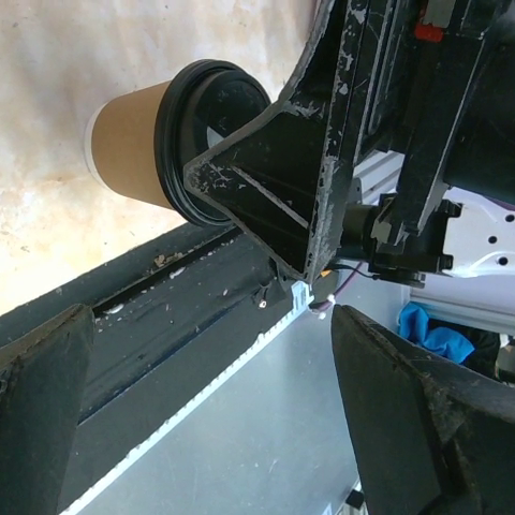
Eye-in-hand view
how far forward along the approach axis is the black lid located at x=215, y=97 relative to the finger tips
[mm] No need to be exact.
130 millimeters
